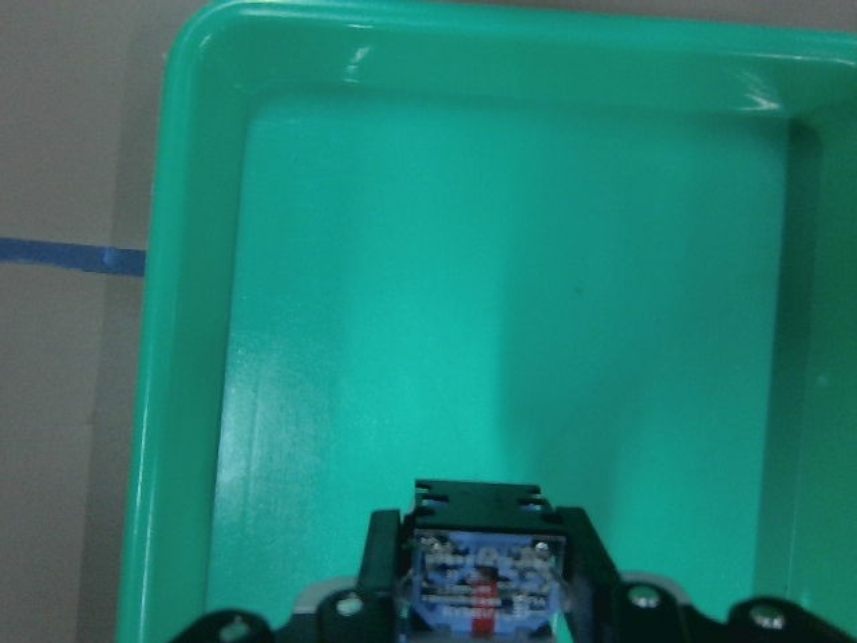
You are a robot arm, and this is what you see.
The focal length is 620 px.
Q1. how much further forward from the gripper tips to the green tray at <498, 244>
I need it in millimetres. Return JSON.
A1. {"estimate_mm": 78}

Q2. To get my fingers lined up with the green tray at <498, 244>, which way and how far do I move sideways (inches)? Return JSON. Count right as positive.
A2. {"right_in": 0.5}

